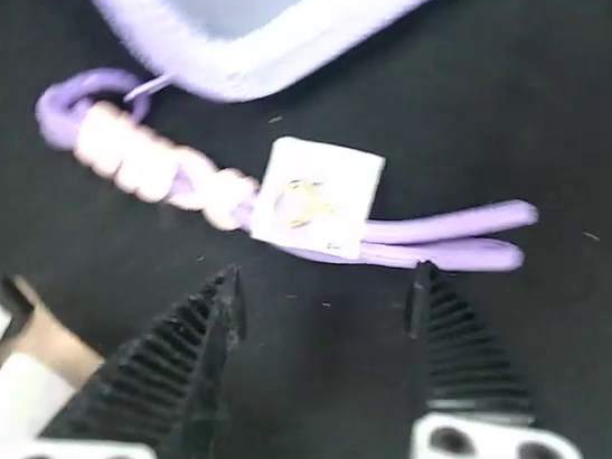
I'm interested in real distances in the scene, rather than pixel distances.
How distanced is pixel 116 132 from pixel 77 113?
0.01m

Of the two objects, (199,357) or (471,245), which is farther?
(471,245)

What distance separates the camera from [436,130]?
148mm

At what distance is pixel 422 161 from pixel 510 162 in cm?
2.8

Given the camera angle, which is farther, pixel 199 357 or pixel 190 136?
pixel 190 136

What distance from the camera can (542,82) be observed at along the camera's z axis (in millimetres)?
145

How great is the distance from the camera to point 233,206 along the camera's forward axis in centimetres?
14.4

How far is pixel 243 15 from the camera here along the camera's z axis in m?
0.13

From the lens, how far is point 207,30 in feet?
0.42

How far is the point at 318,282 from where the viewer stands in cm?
16.3

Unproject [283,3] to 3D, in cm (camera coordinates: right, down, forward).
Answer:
(-0.6, -5.8, 12.9)

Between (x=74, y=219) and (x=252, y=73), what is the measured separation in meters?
0.07

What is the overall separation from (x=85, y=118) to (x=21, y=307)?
65 mm

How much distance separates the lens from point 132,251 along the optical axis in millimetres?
154

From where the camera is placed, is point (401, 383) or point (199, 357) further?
point (401, 383)

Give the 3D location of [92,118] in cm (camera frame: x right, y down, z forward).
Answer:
(-5.3, -2.8, 12.6)

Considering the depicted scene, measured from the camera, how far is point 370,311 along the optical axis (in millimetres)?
168
